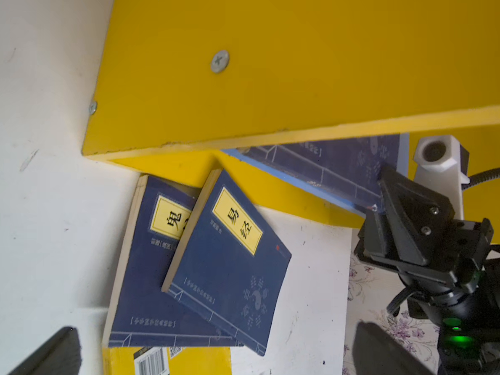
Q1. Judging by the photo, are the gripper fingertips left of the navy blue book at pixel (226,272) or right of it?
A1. left

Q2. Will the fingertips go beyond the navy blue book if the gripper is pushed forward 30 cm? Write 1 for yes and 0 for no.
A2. 1

